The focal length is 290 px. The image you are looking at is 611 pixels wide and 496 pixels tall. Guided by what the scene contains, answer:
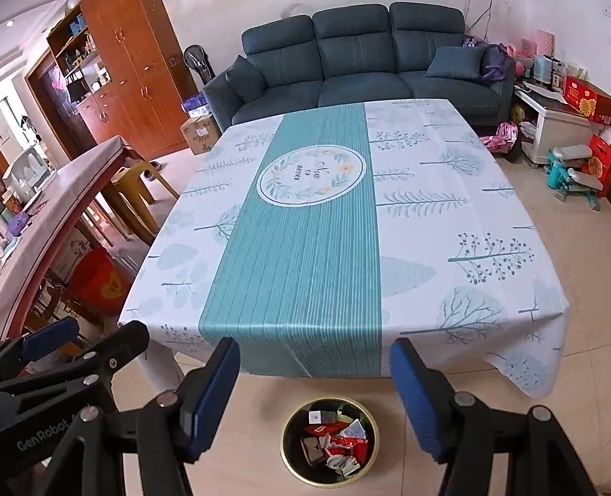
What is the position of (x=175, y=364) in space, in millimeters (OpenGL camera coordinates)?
(-270, -235, -509)

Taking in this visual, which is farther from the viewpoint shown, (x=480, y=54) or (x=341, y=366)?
(x=480, y=54)

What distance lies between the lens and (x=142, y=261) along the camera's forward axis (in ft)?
5.09

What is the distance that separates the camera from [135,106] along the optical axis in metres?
2.19

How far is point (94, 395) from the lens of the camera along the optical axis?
0.07 metres

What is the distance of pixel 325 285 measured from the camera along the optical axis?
339 millimetres

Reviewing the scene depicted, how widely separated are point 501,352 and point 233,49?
9.013 ft

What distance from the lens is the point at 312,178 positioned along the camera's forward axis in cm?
49.8

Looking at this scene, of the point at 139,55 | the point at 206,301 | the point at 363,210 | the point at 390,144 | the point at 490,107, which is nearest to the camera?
the point at 206,301

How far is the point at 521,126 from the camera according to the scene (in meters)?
1.37

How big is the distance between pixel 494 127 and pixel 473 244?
66.72 inches

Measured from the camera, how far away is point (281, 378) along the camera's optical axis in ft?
2.97

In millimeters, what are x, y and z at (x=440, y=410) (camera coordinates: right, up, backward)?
(42, -50, -70)

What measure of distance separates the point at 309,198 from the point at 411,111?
39.6 centimetres

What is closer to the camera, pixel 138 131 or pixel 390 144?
pixel 390 144

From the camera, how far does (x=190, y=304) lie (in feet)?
1.22

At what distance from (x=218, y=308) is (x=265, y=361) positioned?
0.353 ft

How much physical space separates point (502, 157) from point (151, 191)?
8.741 feet

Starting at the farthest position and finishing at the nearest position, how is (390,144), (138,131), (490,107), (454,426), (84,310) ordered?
(138,131) > (490,107) > (84,310) > (390,144) > (454,426)

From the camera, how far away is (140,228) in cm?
147.8

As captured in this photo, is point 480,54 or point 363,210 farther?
point 480,54

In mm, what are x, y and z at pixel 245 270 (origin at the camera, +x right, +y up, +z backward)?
(-83, -31, -386)

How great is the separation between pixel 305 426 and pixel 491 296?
1.983 feet
